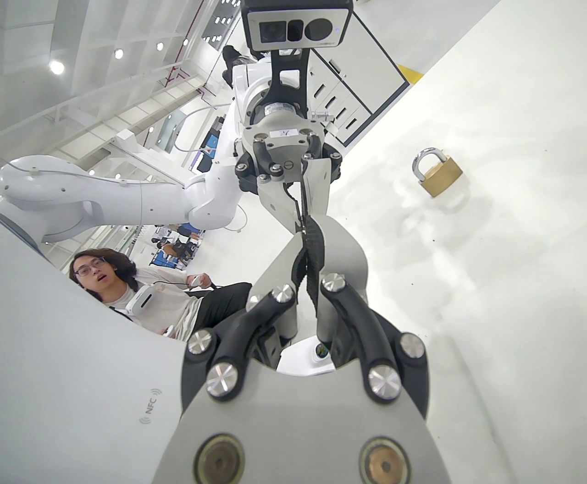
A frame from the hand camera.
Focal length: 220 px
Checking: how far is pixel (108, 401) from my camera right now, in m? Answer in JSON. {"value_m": 0.23}
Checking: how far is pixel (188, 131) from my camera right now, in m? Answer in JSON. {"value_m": 5.25}
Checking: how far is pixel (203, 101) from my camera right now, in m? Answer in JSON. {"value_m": 5.50}
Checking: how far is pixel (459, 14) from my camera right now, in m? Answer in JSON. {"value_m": 1.67}
